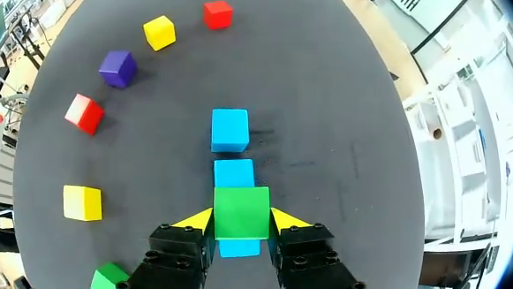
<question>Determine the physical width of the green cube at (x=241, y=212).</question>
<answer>3.0 cm</answer>
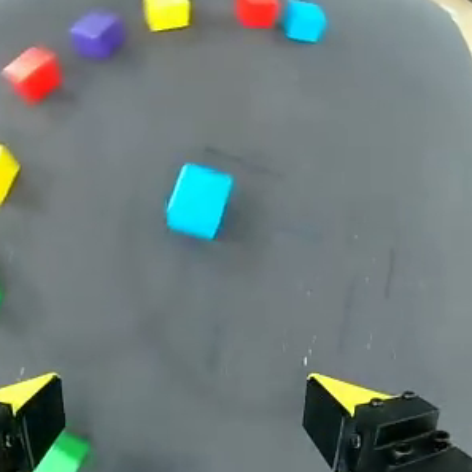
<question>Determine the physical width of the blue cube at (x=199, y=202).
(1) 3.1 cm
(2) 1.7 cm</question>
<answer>1</answer>
